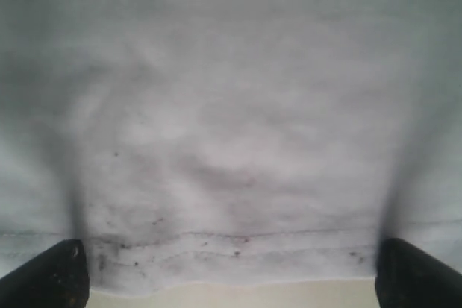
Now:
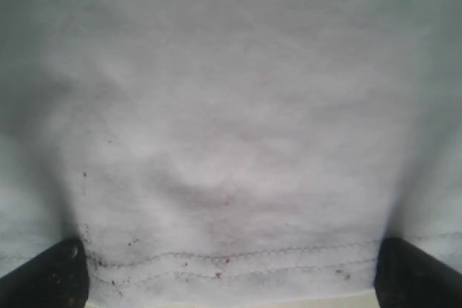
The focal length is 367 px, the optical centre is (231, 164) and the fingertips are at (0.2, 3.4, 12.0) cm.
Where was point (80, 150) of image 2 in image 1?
[112, 130]
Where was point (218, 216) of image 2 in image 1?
[239, 198]
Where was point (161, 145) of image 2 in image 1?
[189, 128]
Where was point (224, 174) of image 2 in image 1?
[244, 157]
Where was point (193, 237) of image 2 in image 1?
[214, 217]
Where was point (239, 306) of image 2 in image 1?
[255, 285]
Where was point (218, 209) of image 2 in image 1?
[239, 191]
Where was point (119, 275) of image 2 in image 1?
[143, 255]
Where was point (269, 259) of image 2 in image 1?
[287, 240]
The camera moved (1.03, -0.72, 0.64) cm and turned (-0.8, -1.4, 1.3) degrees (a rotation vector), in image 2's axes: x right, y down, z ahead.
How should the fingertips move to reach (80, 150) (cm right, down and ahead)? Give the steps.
Match in image 1: (112, 130)
Lens distortion: small
Corrected for the turn = (112, 130) rotated by (0.8, 1.4, -1.3) degrees = (121, 128)
Shift in x = 121 - 80 = 41 px
Pixels from centre = 121 - 231 = -110 px
Depth = (focal length * move right - pixels from centre * move ahead) / shift = (367 * 1.03 - (-110) * 0.64) / 41 = (378.01 - (-70.4)) / 41 = 448.41 / 41 = 10.9 cm
Right of the camera = (x - centre x) * depth / focal length = (80 - 231) * 10.9 / 367 = -4.5 cm
Down from the camera = (y - centre y) * depth / focal length = (150 - 164) * 10.9 / 367 = -0.4 cm
Offset = (right, down, depth) - fingertips = (-4.5, -0.4, 10.9) - (0.2, 3.4, 12.0) = (-4.7, -3.8, -1.1) cm
If I closed now, would that point be between the fingertips? no
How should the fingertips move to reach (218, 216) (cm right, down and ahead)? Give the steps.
Match in image 1: (239, 198)
Lens distortion: small
Corrected for the turn = (239, 198) rotated by (0.8, 1.4, -1.3) degrees = (249, 193)
Shift in x = 249 - 218 = 31 px
Pixels from centre = 249 - 231 = 18 px
Depth = (focal length * move right - pixels from centre * move ahead) / shift = (367 * 1.03 - 18 * 0.64) / 31 = (378.01 - 11.52) / 31 = 366.49 / 31 = 11.8 cm
Right of the camera = (x - centre x) * depth / focal length = (218 - 231) * 11.8 / 367 = -0.4 cm
Down from the camera = (y - centre y) * depth / focal length = (216 - 164) * 11.8 / 367 = 1.7 cm
Offset = (right, down, depth) - fingertips = (-0.4, 1.7, 11.8) - (0.2, 3.4, 12.0) = (-0.6, -1.7, -0.2) cm
If I closed now, would that point be between the fingertips? maybe
